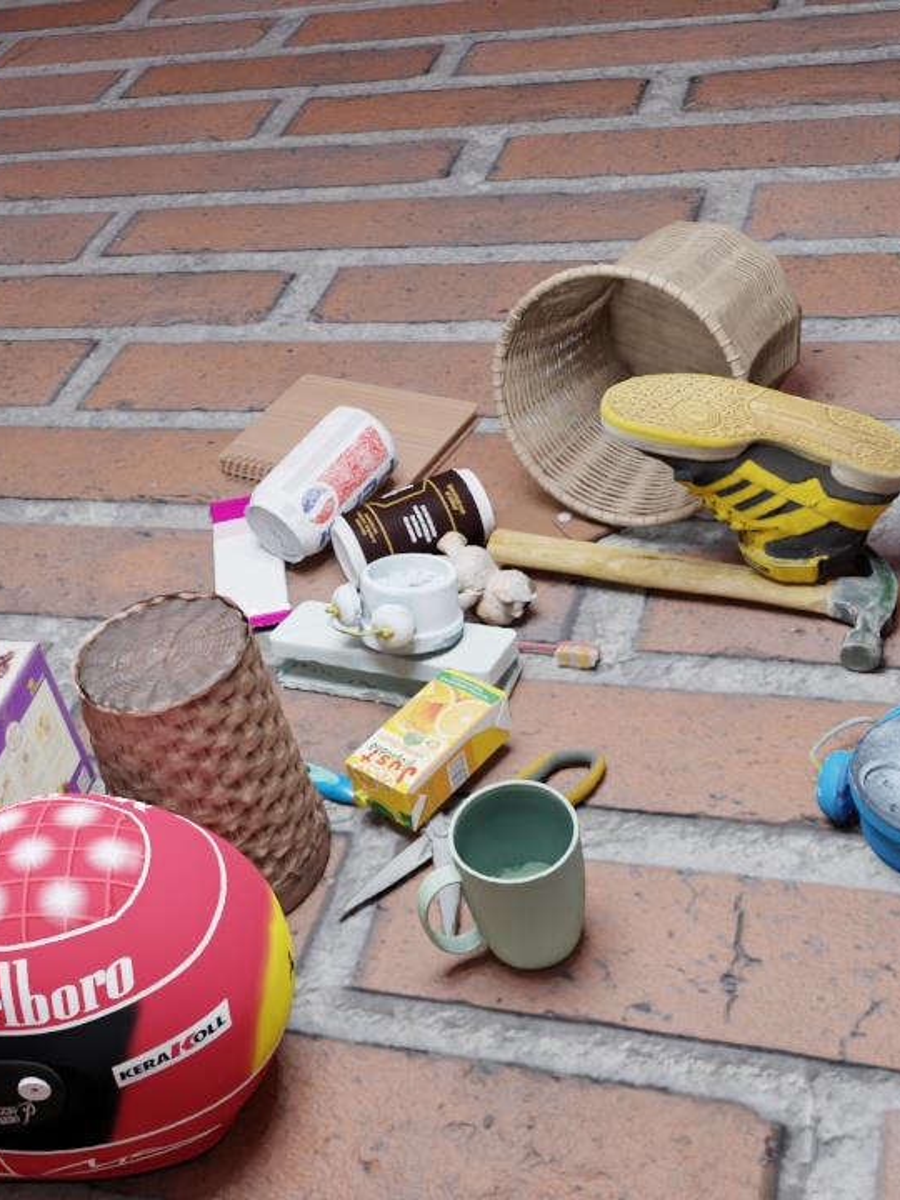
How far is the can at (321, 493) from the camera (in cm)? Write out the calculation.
Opposite edges: (261, 545), (384, 424)
Physical size ~ 15.3 cm
Size in the image = sqrt((384 - 261)**2 + (545 - 424)**2) = 173 px
Focal length ~ 1530 px
Distance = focal length * physical size / size in the image = 1530 * 15.3 / 173 = 135.3 cm
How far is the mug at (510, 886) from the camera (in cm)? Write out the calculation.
Opposite edges: (516, 779), (517, 969)
Physical size ~ 12.1 cm
Size in the image = sqrt((517 - 516)**2 + (969 - 779)**2) = 190 px
Distance = focal length * physical size / size in the image = 1530 * 12.1 / 190 = 97.4 cm
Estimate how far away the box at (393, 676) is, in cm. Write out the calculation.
Opposite edges: (266, 640), (519, 676)
Physical size ~ 20.4 cm
Size in the image = sqrt((519 - 266)**2 + (676 - 640)**2) = 256 px
Distance = focal length * physical size / size in the image = 1530 * 20.4 / 256 = 121.9 cm
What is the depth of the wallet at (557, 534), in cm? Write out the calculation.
Opposite edges: (498, 524), (606, 551)
Physical size ~ 9.7 cm
Size in the image = sqrt((606 - 498)**2 + (551 - 524)**2) = 111 px
Distance = focal length * physical size / size in the image = 1530 * 9.7 / 111 = 133.7 cm
